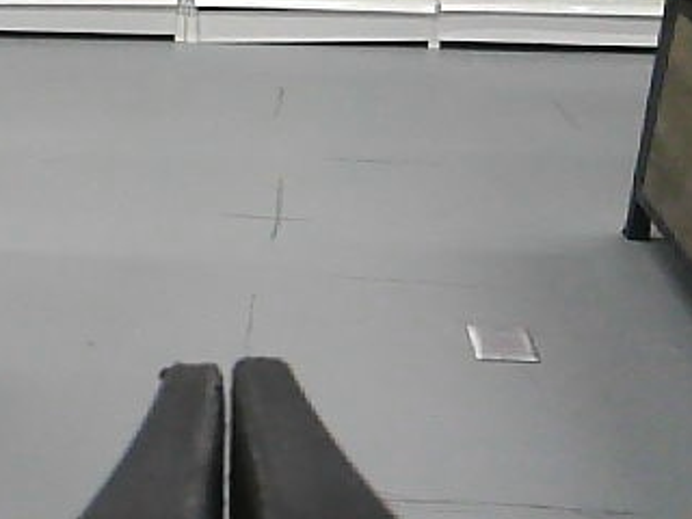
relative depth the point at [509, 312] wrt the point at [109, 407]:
0.39 m
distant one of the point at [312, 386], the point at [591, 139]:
the point at [591, 139]
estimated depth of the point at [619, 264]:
2.41 m
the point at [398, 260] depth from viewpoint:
2.37 m
